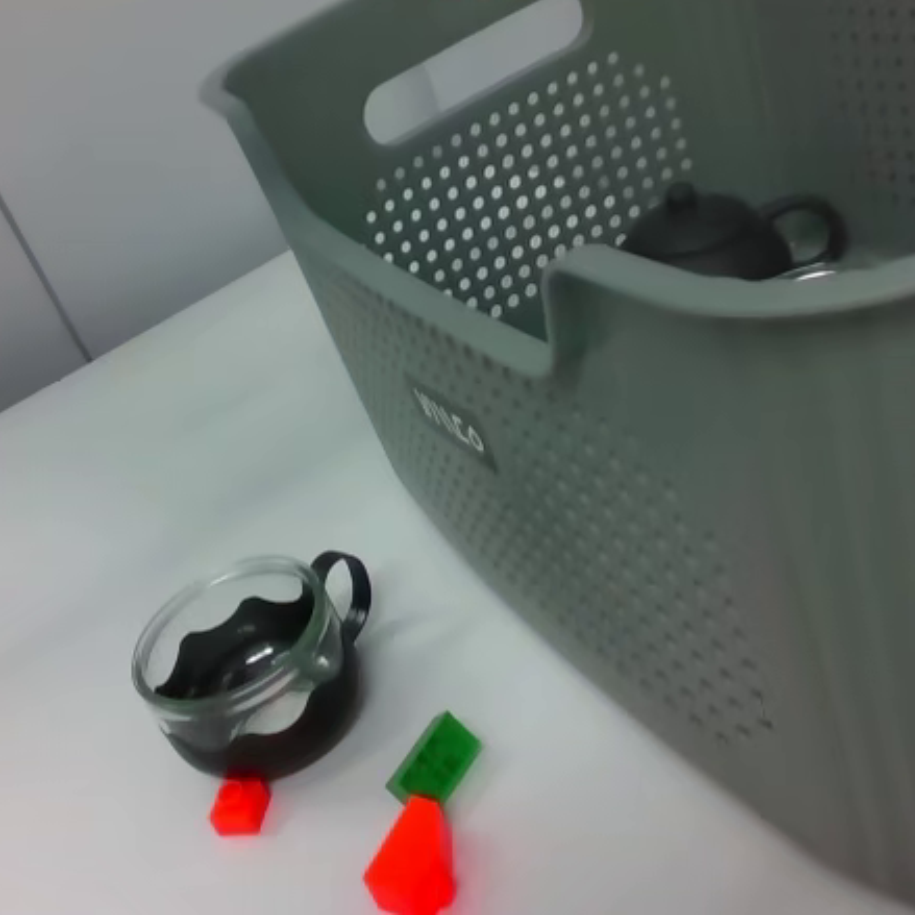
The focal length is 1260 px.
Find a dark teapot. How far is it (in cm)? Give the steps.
Position in the image: (709, 236)
Endpoints: (634, 223), (844, 244)
Span in the image = sqrt((844 - 634)**2 + (244 - 223)**2) = 211 px
Actual span ~ 9.4 cm
Depth = focal length * actual span / span in the image = 1260 * 9.4 / 211 = 56.1 cm
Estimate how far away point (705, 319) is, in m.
0.227
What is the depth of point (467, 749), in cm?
41.8
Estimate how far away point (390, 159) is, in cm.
54.2
